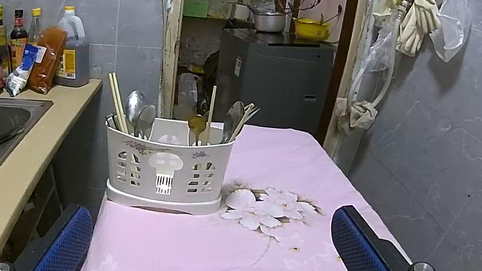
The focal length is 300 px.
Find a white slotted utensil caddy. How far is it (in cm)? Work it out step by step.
Location: (156, 173)
Opposite edges: (108, 158), (225, 171)
Apparent size = √((225 − 108)² + (171 − 158)²) = 118 px
True size ≈ 17.6 cm
Distance from the camera = focal length × true size ÷ apparent size = 300 × 17.6 ÷ 118 = 44.7 cm
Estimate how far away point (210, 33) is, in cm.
220.3
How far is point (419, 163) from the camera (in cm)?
82.8
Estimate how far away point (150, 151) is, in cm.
39.9
